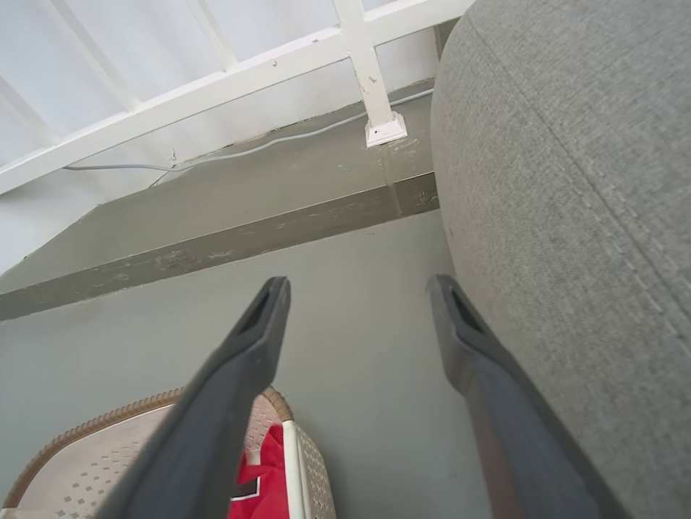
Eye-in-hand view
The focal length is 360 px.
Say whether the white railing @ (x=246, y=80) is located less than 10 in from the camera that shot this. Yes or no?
No.
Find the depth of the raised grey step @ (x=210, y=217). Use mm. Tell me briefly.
From the lens, the raised grey step @ (x=210, y=217) is about 639 mm away.
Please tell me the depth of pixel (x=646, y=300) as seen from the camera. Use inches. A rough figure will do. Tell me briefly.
The distance between the lens and pixel (x=646, y=300) is 3 in.
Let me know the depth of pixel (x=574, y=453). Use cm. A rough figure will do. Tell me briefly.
The estimated depth of pixel (x=574, y=453) from the camera is 6 cm.
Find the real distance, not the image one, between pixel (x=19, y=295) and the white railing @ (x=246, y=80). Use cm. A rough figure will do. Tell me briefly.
The vector from pixel (x=19, y=295) to the white railing @ (x=246, y=80) has a length of 68 cm.
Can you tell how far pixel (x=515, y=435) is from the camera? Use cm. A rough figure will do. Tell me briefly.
Pixel (x=515, y=435) lies at roughly 6 cm from the camera.
